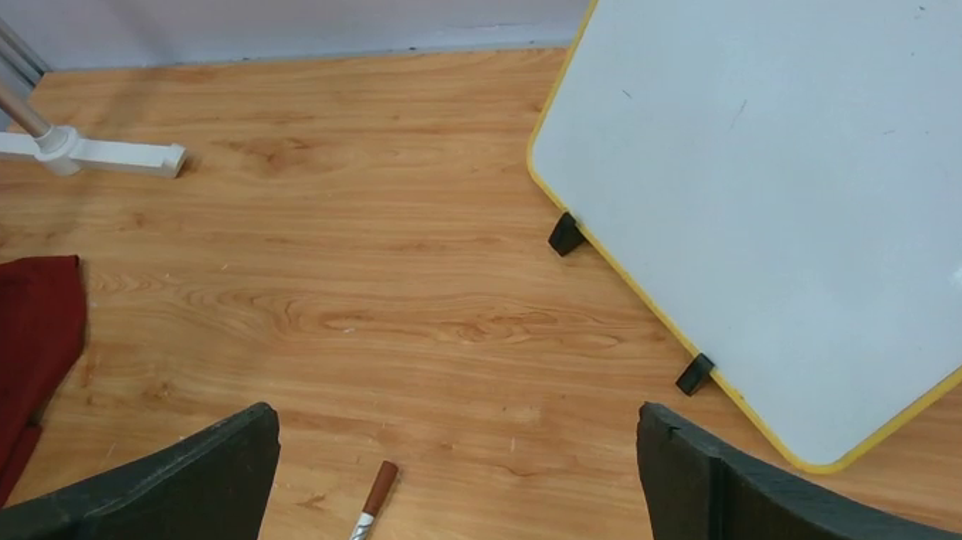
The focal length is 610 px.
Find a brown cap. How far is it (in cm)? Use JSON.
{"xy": [388, 471], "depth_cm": 45.6}
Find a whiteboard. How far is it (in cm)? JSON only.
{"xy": [810, 156], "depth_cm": 34.8}
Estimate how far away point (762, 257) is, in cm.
37.8
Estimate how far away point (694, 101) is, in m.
0.399
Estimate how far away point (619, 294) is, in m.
0.492
